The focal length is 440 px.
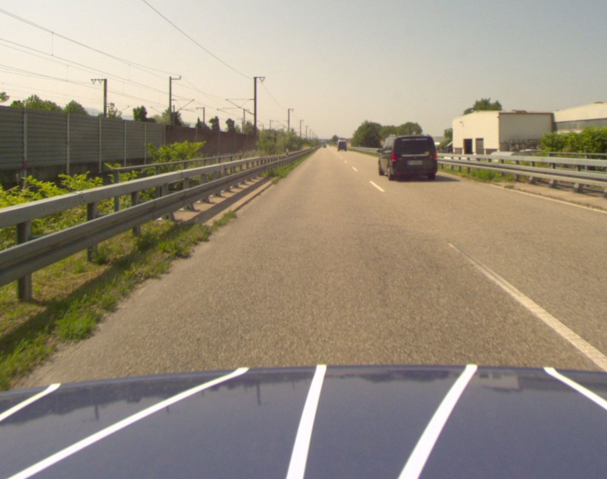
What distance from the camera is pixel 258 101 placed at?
203ft

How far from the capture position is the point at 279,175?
832 inches

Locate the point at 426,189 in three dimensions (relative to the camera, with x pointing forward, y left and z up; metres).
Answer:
(17.07, -4.80, 1.95)

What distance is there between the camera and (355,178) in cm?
2387

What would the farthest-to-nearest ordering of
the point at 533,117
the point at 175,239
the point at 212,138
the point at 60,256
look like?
the point at 533,117 → the point at 212,138 → the point at 175,239 → the point at 60,256

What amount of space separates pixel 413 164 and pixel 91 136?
1362 centimetres

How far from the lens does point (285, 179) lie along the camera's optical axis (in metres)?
21.4

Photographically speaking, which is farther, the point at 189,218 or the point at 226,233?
the point at 189,218

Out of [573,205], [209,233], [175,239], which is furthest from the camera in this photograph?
[573,205]

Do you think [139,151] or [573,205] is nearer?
[573,205]

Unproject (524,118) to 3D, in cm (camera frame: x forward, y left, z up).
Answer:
(6703, -3534, 1907)

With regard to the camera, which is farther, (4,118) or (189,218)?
(4,118)

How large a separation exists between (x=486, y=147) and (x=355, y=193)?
64.9m

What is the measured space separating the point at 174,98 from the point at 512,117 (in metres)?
52.2

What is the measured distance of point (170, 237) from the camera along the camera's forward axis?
800 cm

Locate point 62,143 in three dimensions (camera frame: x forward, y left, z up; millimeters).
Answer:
(17088, 9235, 3729)

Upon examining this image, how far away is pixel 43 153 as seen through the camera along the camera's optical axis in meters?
16.0

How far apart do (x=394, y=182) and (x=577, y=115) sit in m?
59.9

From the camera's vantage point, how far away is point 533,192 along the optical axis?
1419cm

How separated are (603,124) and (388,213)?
60457mm

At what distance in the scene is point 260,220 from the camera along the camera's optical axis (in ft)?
33.4

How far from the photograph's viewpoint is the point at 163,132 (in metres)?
26.8

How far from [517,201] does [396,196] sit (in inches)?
151
